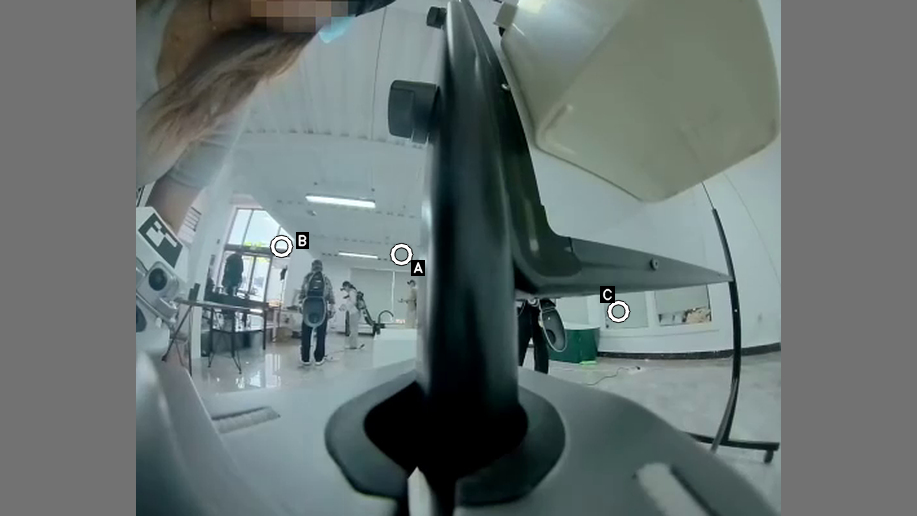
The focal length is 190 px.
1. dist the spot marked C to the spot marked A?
about 5.86 metres
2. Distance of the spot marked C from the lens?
about 2.44 metres
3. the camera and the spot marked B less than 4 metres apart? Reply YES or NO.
NO
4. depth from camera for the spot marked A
about 6.23 metres
